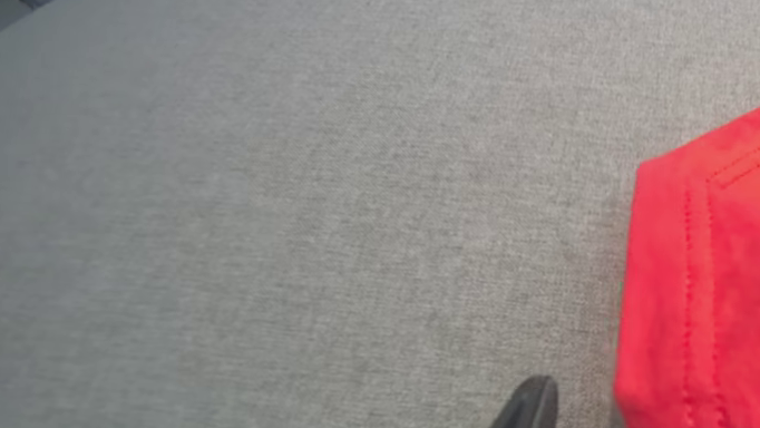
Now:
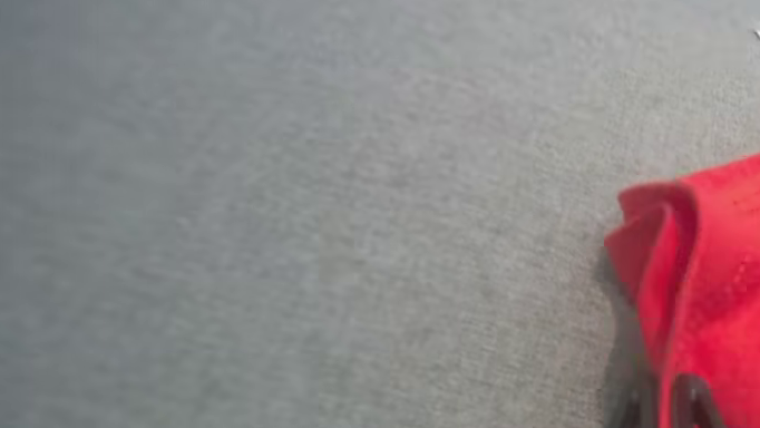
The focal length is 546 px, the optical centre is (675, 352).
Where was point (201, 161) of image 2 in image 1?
[312, 189]
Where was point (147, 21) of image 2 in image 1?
[239, 83]
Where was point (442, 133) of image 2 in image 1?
[503, 127]
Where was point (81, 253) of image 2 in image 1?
[237, 279]
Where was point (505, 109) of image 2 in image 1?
[552, 97]
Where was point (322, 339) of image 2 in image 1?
[441, 315]
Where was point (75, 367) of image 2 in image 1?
[253, 368]
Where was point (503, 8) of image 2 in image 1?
[531, 8]
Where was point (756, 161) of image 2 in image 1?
out of view
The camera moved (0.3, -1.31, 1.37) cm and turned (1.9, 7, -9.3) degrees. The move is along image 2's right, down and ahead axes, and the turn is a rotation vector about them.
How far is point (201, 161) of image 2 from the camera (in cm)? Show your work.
Same point in image 1: (312, 189)
Lens distortion: too large to triangulate
Depth ≈ 13.4 cm
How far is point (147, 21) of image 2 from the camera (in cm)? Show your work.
Same point in image 1: (239, 83)
Lens distortion: too large to triangulate
Depth ≈ 15.6 cm
